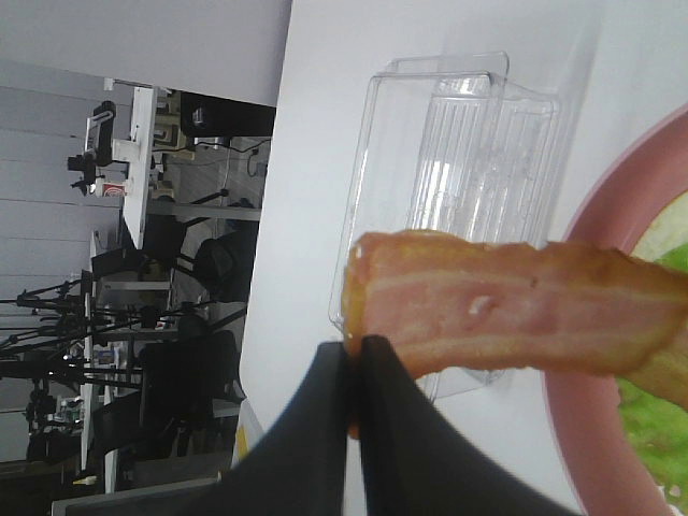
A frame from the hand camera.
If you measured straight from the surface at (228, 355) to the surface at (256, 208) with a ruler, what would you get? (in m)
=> 0.95 metres
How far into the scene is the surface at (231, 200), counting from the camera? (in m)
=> 3.33 metres
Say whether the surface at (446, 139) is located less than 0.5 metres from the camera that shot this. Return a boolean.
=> true
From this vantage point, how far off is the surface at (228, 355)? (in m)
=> 2.18 metres
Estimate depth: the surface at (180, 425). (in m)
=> 2.16 metres
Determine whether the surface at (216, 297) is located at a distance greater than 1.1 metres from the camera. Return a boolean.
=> true
